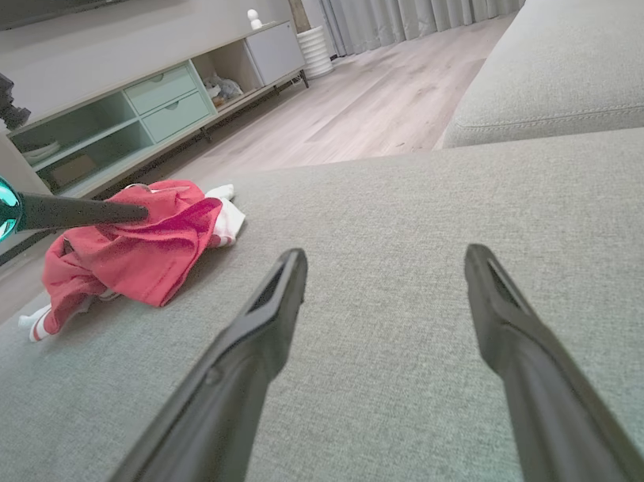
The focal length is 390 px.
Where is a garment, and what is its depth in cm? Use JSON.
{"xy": [133, 253], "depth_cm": 28.9}
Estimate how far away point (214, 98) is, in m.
2.457
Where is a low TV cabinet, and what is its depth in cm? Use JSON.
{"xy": [133, 118], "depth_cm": 192.5}
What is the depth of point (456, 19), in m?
3.326
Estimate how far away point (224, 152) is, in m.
2.153
